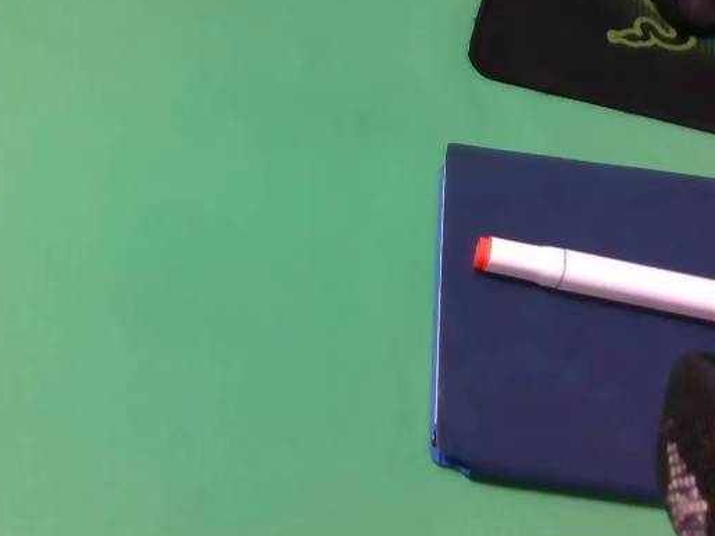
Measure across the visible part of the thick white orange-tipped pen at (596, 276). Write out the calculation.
Physical size ≈ 1.8 cm
Endpoints: (592, 297), (600, 257)
Size in pixels = √((600 - 592)² + (297 - 257)²) = 41 px
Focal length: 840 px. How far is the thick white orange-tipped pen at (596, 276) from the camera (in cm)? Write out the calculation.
Distance = focal length · physical size / size in pixels = 840 · 1.8 / 41 = 36.9 cm
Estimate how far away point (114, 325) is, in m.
0.381
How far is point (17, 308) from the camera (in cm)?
38.4
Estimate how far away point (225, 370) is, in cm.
37.2
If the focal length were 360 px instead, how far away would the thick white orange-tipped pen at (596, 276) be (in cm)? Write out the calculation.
Distance = focal length · physical size / size in pixels = 360 · 1.8 / 41 = 15.8 cm
